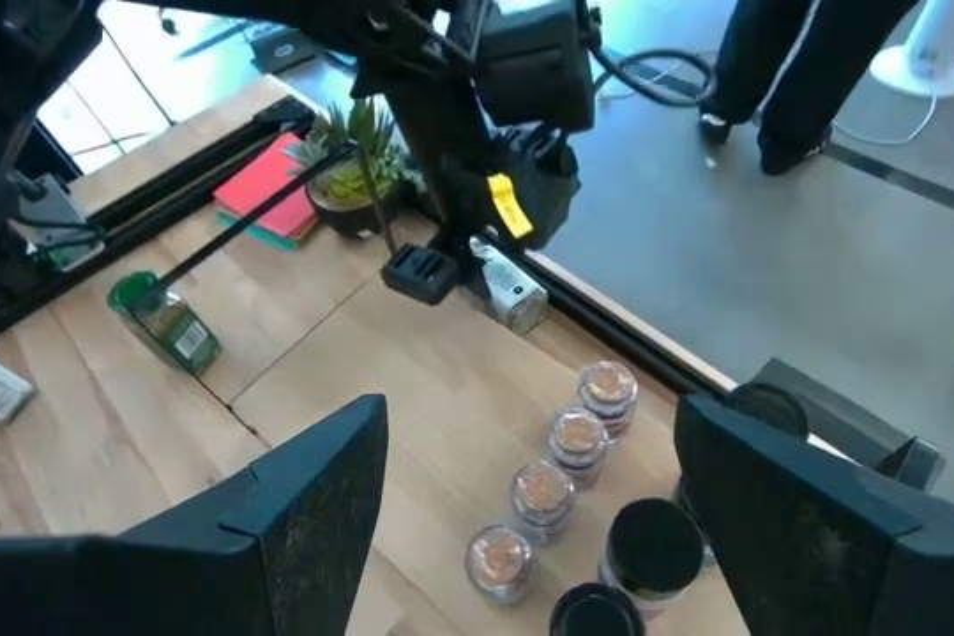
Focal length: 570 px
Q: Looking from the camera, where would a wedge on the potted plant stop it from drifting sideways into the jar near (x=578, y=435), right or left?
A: right
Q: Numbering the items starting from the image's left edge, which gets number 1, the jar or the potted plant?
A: the potted plant
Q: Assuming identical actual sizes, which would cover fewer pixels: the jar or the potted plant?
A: the potted plant
